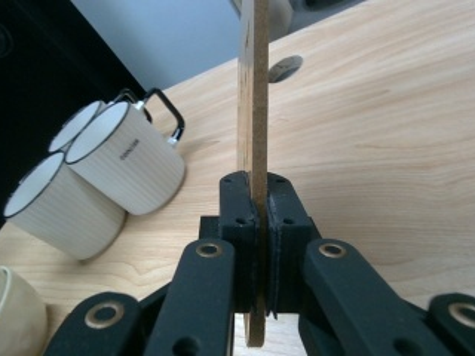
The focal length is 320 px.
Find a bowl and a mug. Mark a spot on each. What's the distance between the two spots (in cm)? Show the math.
Bowl: pixel (14, 334), depth ~ 27.1 cm
Mug: pixel (122, 156), depth ~ 29.5 cm
Gap in the image plane ~ 17.4 cm
Depth gap = 29.5 - 27.1 = 2.4 cm
Total distance = sqrt(gap in the image plane**2 + depth gap**2) = sqrt(17.4**2 + 2.4**2) = 17.6 cm
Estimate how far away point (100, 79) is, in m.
1.601
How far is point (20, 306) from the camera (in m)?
0.284
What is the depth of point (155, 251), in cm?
30.3
